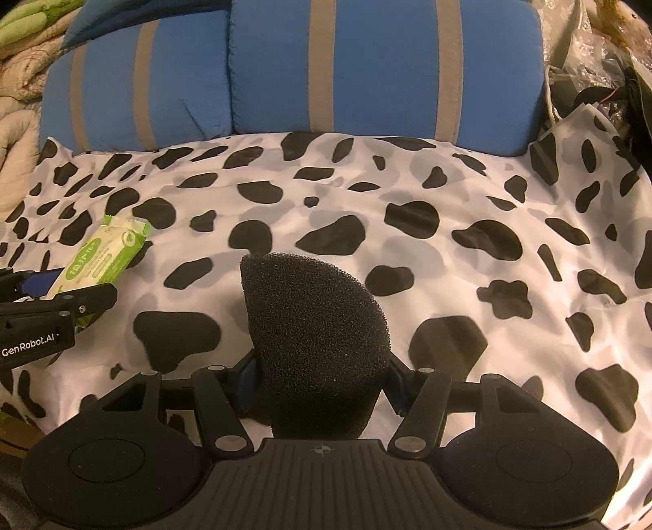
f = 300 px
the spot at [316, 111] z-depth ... 48.0 centimeters
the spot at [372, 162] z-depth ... 44.4 centimeters
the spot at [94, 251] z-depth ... 18.4 centimeters
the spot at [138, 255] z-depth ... 35.1 centimeters
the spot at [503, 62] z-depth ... 34.5 centimeters
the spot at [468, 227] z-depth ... 33.5 centimeters
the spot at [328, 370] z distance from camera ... 11.2 centimeters
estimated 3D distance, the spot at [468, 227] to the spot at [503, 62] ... 33.1 centimeters
